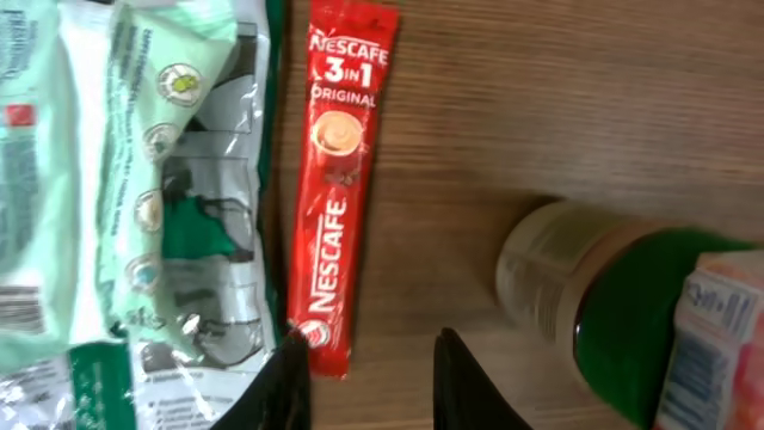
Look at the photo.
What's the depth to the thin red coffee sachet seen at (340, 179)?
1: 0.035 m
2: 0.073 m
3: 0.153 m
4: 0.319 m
3
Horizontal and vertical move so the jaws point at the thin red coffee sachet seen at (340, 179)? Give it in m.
left 0.016 m, then up 0.018 m
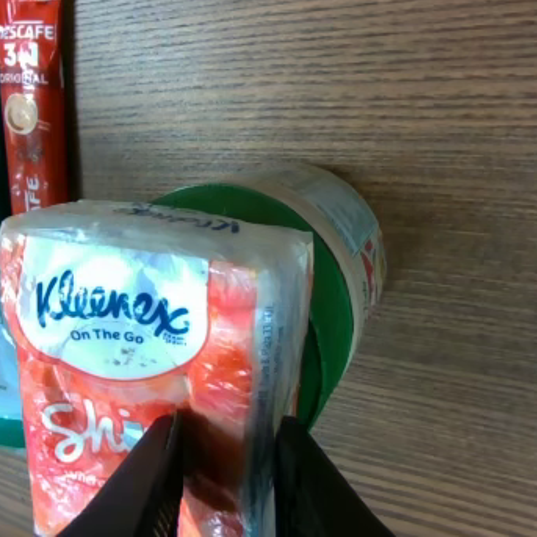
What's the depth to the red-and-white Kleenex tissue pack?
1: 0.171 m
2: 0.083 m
2
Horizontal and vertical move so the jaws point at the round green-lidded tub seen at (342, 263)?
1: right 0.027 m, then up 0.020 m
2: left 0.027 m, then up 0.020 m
1
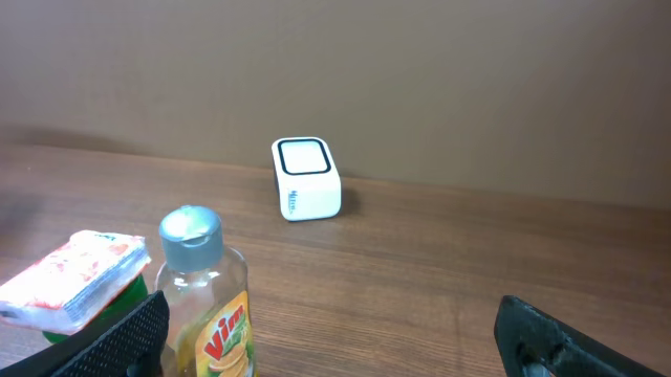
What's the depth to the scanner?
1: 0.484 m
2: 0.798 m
1
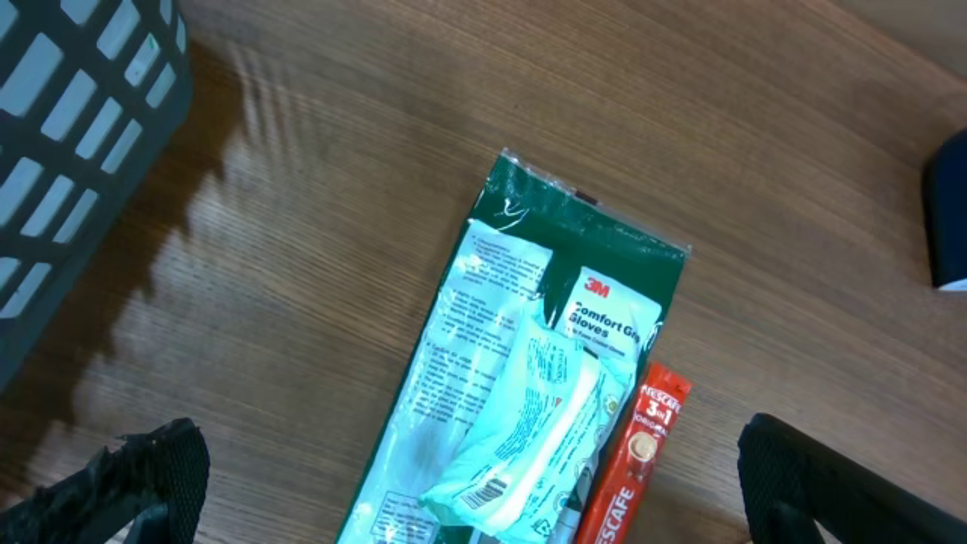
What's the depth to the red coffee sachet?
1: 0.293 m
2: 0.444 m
1
